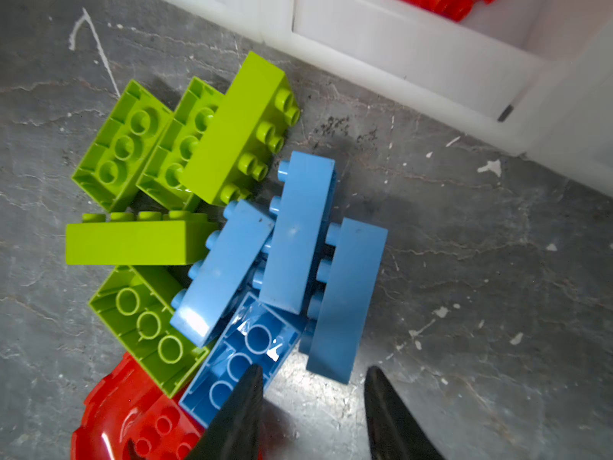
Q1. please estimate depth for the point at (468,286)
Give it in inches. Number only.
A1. 5.0

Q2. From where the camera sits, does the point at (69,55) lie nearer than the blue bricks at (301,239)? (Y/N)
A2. N

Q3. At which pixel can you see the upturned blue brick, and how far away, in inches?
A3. (236,351), 5.0 inches

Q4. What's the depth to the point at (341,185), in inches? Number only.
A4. 5.4

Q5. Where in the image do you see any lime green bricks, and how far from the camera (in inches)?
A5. (236,127), 4.5 inches

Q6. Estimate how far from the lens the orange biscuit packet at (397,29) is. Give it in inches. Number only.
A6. not in this picture

